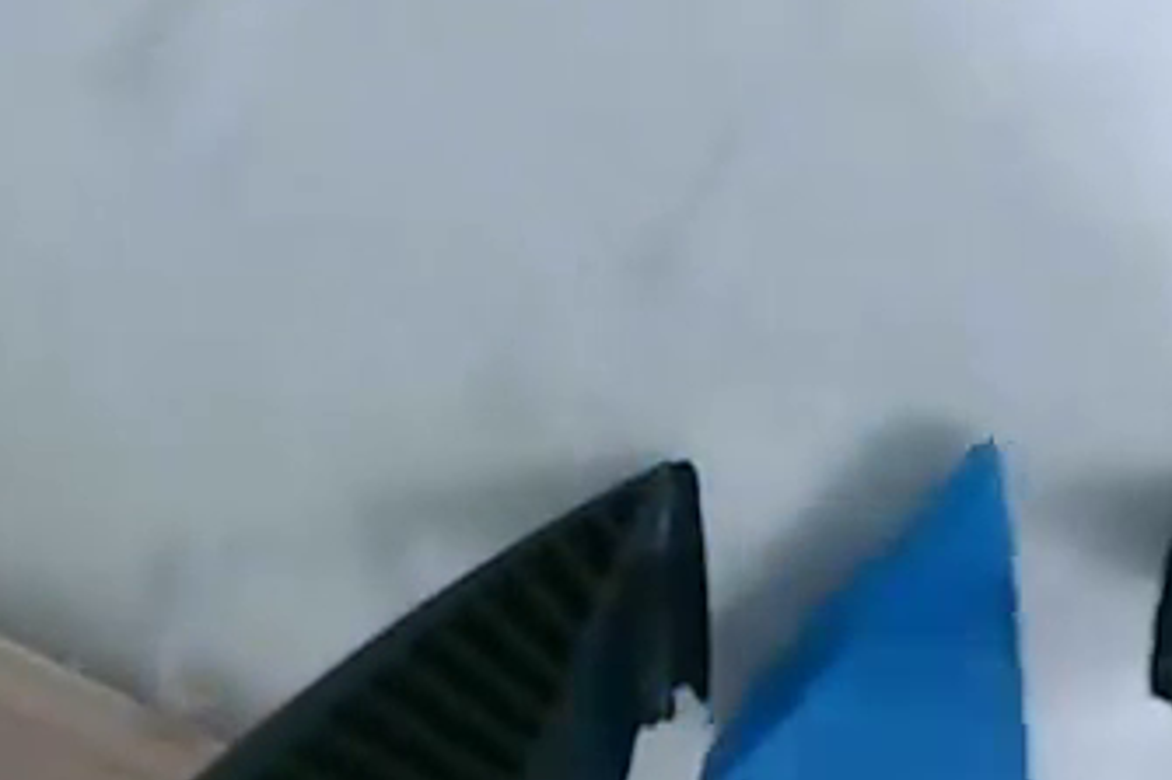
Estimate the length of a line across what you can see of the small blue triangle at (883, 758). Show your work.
True size ~ 2.4 cm
Endpoints: (703, 770), (1025, 749)
Apparent size = sqrt((1025 - 703)**2 + (770 - 749)**2) = 323 px
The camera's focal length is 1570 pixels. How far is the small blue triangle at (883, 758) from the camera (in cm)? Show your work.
Depth = focal length * true size / apparent size = 1570 * 2.4 / 323 = 11.7 cm
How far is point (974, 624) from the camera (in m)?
0.114
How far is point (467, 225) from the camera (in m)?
0.115
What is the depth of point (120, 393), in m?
0.117
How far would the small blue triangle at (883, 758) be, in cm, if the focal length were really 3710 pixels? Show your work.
Depth = focal length * true size / apparent size = 3710 * 2.4 / 323 = 27.6 cm
